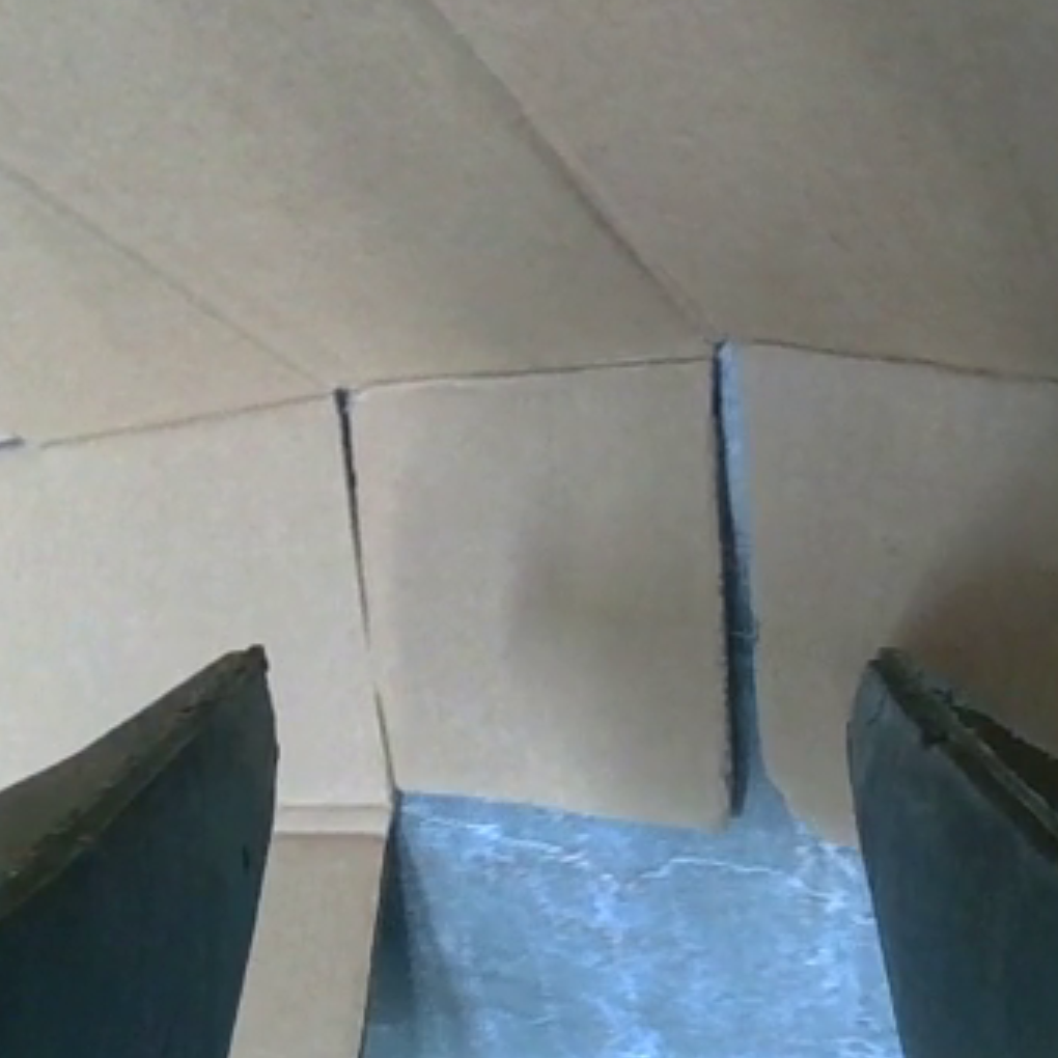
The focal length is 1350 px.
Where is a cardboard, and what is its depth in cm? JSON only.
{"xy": [530, 477], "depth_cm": 17.1}
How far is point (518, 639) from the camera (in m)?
0.18
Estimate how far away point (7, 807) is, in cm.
10.0
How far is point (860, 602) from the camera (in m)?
0.15
